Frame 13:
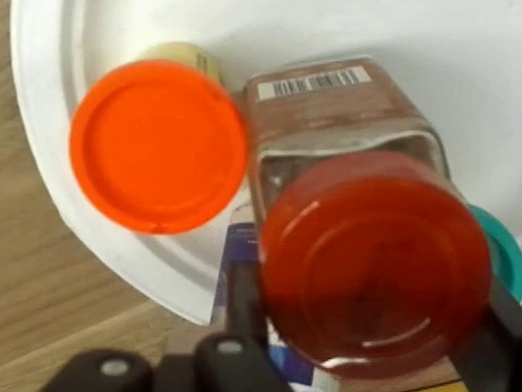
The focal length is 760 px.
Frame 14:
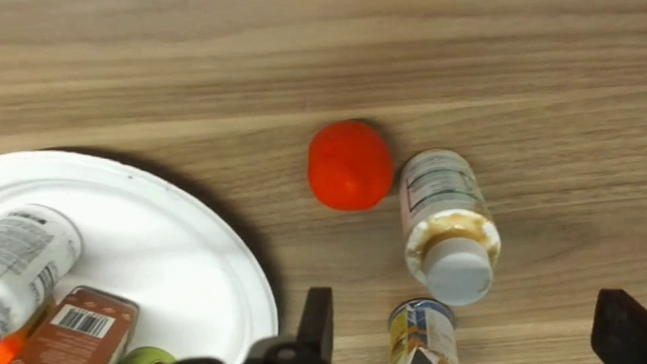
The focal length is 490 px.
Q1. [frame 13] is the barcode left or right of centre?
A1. Right.

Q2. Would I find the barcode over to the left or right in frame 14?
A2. Left.

